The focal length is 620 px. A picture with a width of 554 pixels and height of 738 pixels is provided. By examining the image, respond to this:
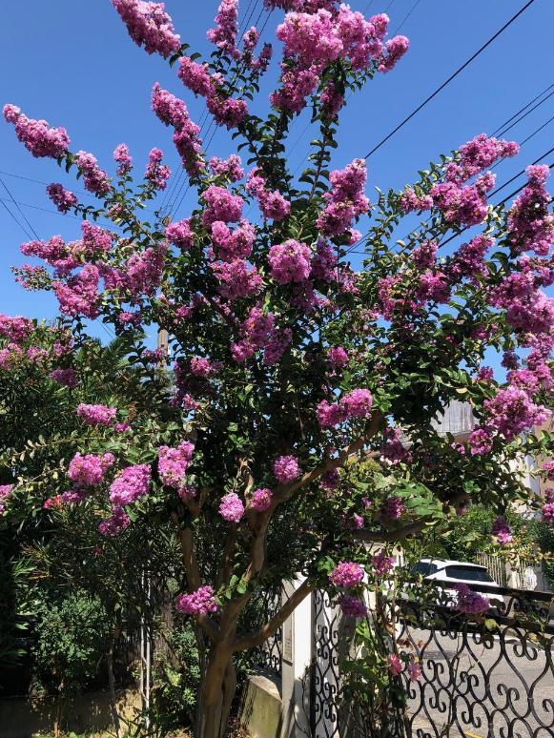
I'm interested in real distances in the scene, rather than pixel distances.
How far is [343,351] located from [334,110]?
45.3 inches

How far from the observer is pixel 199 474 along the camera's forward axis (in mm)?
2806

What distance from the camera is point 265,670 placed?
6.00 m

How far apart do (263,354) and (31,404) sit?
4.33m

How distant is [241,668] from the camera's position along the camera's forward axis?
5.99m

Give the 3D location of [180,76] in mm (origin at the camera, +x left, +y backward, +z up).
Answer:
(481, -3091, 1462)

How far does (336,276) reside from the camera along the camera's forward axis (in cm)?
303

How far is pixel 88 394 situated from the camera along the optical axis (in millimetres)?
5696

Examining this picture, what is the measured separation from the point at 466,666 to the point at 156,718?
557cm

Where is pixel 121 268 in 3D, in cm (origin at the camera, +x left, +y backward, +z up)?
(81, -327, 53)

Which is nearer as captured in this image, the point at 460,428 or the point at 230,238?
the point at 230,238

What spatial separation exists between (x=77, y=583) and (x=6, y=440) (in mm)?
2120

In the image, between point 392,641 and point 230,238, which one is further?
point 392,641

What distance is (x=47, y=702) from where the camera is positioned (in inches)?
261

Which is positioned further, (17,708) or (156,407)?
(17,708)

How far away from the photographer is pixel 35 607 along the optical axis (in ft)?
20.8

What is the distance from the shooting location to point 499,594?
3.32m

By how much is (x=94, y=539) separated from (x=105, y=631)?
2.11 m

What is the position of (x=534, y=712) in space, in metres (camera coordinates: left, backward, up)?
(-1.14, -2.76, -1.53)

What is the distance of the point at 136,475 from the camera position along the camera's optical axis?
8.21 feet

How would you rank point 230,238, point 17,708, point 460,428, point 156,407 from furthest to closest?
point 460,428 → point 17,708 → point 156,407 → point 230,238

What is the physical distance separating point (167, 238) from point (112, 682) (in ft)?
11.0

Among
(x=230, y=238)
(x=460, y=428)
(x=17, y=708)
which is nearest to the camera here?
(x=230, y=238)
